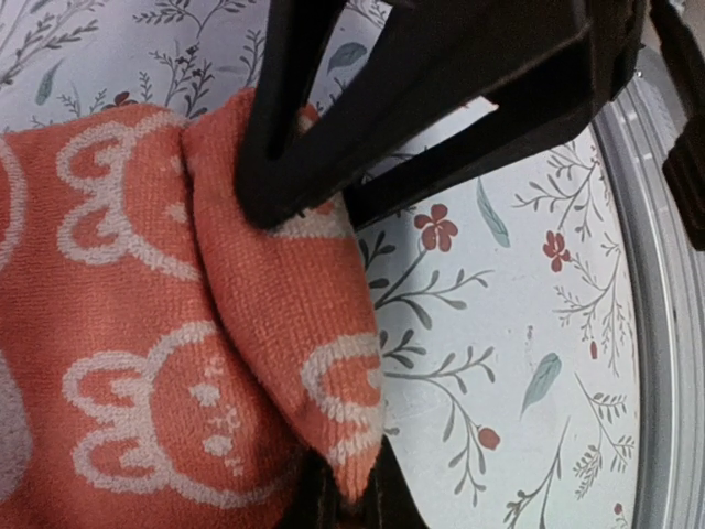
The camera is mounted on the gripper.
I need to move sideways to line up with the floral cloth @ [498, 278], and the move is 0.056 m to the right.
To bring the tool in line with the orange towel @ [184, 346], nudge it left.
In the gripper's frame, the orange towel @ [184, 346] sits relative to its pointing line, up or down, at 0.034 m up.
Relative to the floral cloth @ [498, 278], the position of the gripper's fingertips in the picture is lower.
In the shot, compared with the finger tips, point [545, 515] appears lower.
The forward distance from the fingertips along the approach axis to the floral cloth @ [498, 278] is 0.057 m.
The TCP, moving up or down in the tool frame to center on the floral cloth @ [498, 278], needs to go 0.023 m up.
